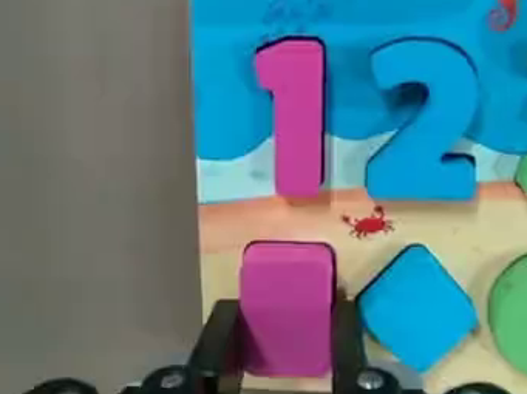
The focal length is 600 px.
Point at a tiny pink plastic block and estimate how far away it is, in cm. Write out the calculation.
Location: (285, 277)
Opposite edges: (287, 243), (287, 376)
Size in the image = 376 - 243 = 133 px
True size: about 3.4 cm
Distance from the camera = focal length * true size / size in the image = 600 * 3.4 / 133 = 15.3 cm
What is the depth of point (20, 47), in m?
0.153
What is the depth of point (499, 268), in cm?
15.7
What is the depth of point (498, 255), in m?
0.156
